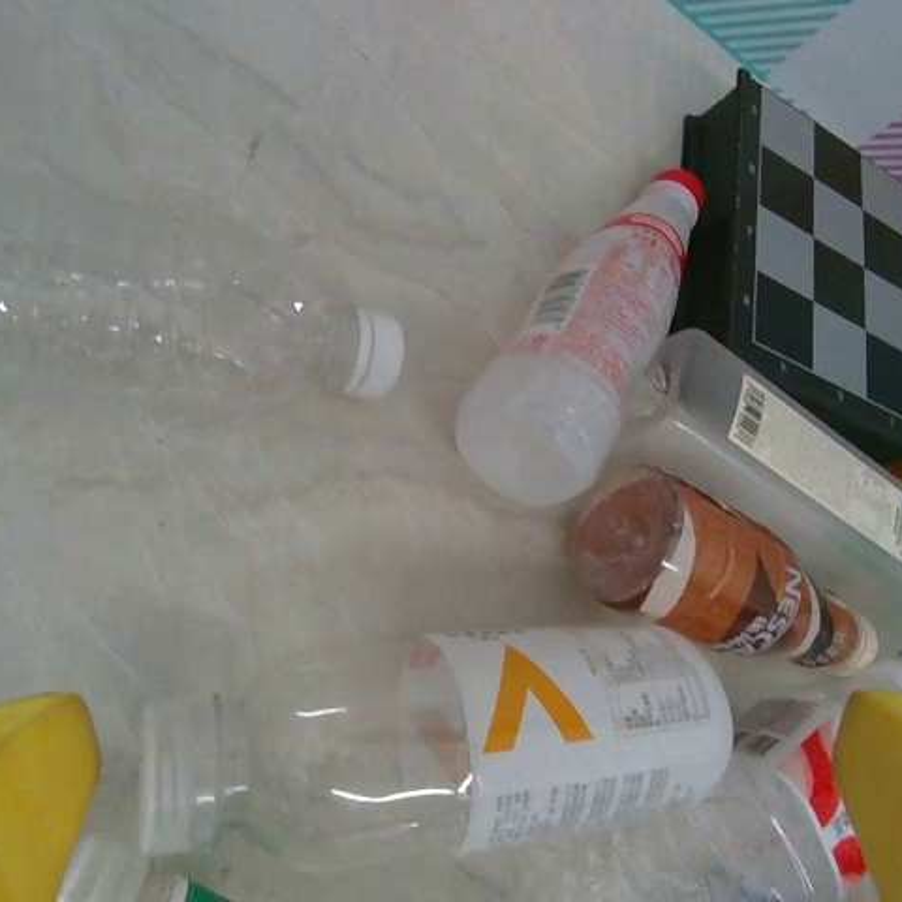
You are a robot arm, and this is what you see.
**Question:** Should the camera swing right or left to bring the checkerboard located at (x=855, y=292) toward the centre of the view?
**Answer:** right

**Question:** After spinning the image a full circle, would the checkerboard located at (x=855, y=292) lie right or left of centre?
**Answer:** right

